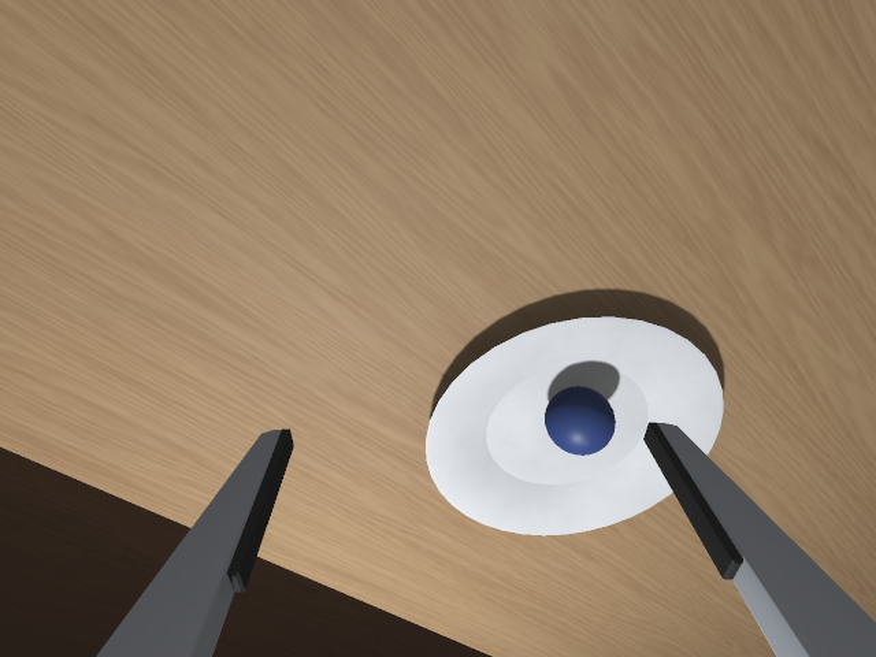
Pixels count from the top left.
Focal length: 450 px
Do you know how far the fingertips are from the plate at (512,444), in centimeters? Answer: About 22.5 centimetres.
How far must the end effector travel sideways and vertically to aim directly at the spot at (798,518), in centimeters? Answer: Right by 30.8 centimetres and down by 26.2 centimetres.
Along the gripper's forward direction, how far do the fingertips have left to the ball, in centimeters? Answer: About 11.6 centimetres.
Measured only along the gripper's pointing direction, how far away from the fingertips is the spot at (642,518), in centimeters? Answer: About 16.0 centimetres.
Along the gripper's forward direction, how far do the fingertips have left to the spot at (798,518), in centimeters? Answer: About 16.3 centimetres.
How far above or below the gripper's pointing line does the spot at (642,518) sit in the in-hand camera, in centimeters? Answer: Down by 25.4 centimetres.
